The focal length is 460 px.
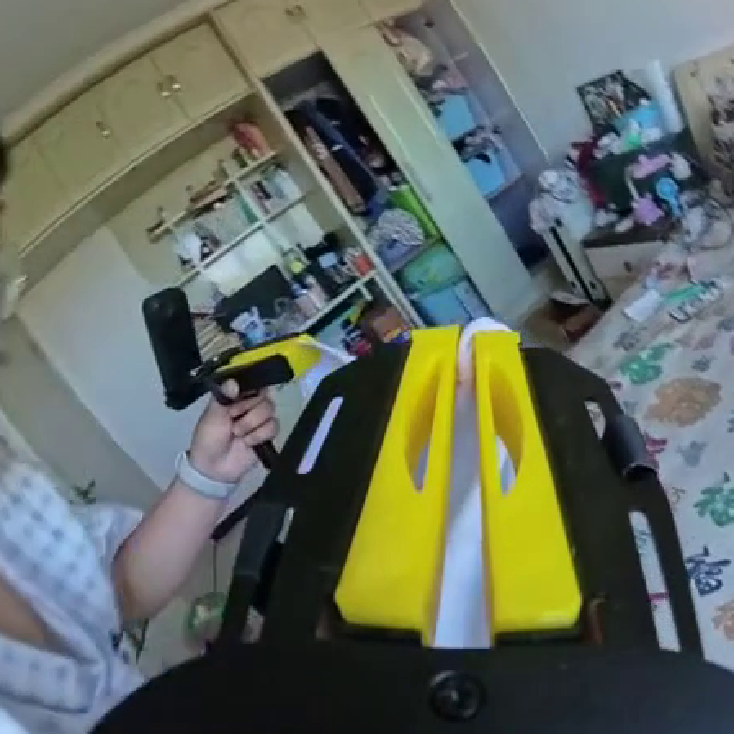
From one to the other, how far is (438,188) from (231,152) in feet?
4.200

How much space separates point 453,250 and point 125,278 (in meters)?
1.981

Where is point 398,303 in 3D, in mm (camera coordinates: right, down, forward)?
(164, -352, 2522)

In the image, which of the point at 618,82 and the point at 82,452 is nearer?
the point at 618,82

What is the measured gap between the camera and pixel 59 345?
2565 mm

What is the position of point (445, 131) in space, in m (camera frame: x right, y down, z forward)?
(0.429, -1.425, 2.538)

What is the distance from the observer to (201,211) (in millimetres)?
2574

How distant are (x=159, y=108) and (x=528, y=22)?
1930mm

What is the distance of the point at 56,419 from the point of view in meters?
2.251

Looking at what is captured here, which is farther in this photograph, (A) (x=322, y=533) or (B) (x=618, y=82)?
(B) (x=618, y=82)

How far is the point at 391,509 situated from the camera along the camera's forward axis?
2.96 inches

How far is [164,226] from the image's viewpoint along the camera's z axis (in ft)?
8.302

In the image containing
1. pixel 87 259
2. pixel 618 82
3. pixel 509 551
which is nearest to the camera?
pixel 509 551

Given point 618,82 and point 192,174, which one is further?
point 192,174

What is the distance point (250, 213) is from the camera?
263.6cm

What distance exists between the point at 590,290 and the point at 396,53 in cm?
175.7

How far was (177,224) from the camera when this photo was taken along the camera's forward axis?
8.458 ft

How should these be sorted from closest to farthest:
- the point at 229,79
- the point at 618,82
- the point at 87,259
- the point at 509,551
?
the point at 509,551 → the point at 618,82 → the point at 229,79 → the point at 87,259

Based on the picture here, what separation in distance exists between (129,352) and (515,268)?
2409 mm

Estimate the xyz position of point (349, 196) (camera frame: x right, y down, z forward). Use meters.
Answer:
(-0.120, -0.907, 2.391)

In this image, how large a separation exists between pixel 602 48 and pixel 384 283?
5.352 feet

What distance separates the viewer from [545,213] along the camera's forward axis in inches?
77.65

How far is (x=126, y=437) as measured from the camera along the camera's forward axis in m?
2.744
